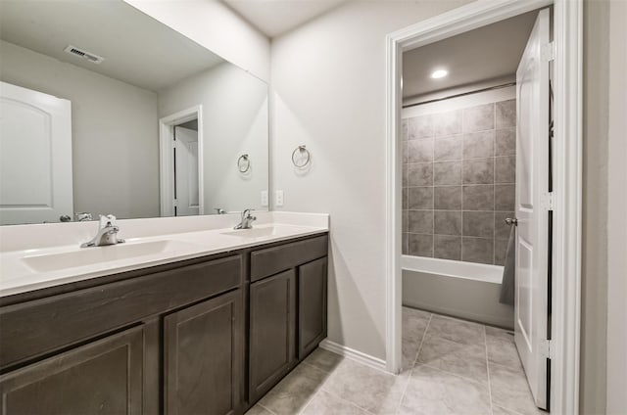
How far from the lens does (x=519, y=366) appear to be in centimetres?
160

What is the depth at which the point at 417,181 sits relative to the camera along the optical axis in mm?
3221

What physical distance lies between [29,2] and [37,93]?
0.37 meters

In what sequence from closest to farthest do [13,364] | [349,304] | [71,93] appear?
1. [13,364]
2. [71,93]
3. [349,304]

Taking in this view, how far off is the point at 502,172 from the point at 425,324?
6.00 ft

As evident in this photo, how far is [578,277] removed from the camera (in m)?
1.09

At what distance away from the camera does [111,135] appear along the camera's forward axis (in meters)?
1.27

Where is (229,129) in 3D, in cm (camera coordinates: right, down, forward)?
(-62, -58, 187)

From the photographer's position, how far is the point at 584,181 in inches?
43.0

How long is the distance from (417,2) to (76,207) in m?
2.09

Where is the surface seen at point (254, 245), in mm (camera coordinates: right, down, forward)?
(-287, 182, 1217)

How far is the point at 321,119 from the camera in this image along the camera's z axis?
5.98 ft

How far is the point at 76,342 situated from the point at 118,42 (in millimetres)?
1385

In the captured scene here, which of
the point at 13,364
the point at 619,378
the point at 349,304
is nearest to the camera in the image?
the point at 13,364

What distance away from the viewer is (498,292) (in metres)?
2.09

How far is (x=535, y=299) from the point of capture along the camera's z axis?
4.34ft

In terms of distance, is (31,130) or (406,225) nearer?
(31,130)

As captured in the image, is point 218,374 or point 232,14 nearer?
point 218,374

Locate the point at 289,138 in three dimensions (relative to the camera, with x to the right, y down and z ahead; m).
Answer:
(-0.19, -0.55, 2.00)

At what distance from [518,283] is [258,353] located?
1.72 meters

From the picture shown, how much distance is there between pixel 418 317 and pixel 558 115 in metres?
1.85

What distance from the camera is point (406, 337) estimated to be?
1.98 metres

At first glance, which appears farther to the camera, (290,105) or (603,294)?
(290,105)
